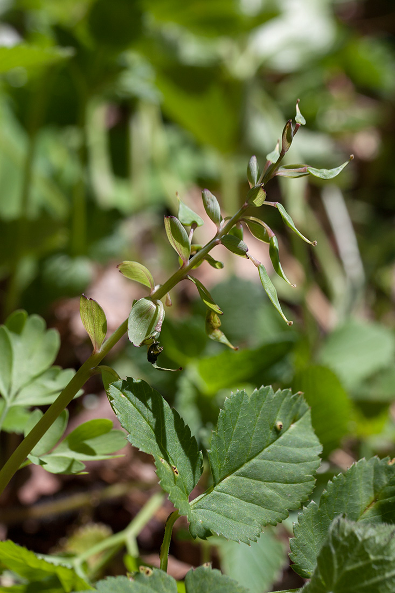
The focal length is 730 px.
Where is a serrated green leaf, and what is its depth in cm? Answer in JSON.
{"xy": [256, 464], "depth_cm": 22.3}
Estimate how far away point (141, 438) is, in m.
0.204
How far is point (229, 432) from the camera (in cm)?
22.1
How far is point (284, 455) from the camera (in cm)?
22.5
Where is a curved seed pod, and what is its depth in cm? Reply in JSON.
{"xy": [271, 291], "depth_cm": 20.3}
